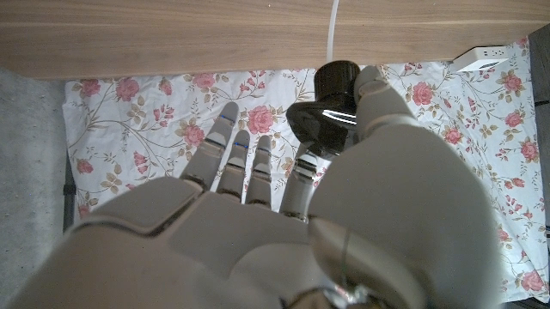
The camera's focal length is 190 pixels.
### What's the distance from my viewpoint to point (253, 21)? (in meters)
0.407 metres

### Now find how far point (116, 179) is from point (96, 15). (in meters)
0.344 metres

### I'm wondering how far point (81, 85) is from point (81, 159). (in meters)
0.182 metres

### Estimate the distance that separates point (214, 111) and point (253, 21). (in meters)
0.250 metres

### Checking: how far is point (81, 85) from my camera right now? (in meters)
0.505 metres

